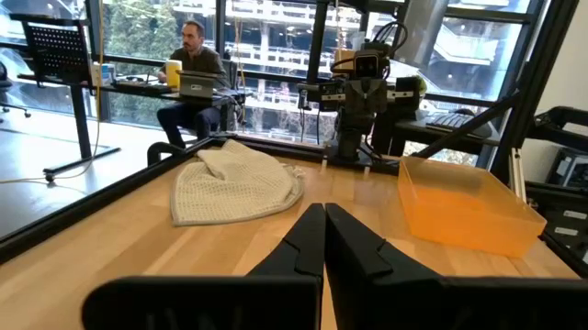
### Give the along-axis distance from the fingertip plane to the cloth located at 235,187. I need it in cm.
~40.0 centimeters

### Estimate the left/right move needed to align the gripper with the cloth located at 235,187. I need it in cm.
left by 12.3 centimeters

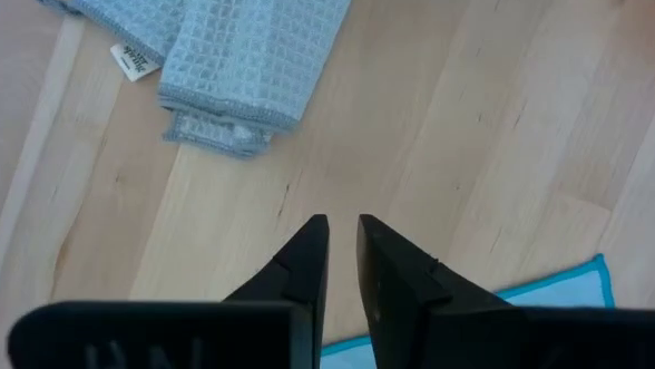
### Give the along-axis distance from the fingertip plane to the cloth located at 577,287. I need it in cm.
~10.2 centimeters

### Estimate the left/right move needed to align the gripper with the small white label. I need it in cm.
left by 11.9 centimeters

